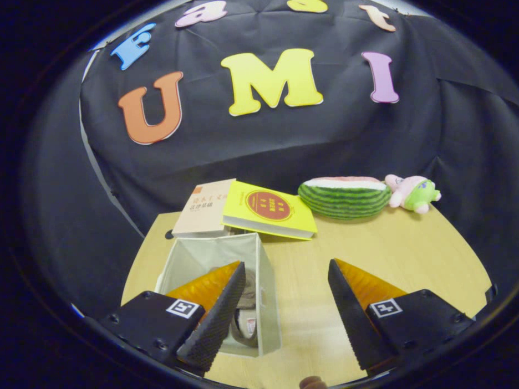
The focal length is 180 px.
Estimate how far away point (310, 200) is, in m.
0.562
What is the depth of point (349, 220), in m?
0.574
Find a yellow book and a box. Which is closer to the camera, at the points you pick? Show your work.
Yellow book: at (265, 210), depth ~ 49.3 cm
Box: at (198, 254), depth ~ 36.2 cm
Comparison: 36.2 < 49.3
Answer: box
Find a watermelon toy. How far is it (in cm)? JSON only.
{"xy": [346, 198], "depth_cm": 49.7}
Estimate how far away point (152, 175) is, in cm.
65.3
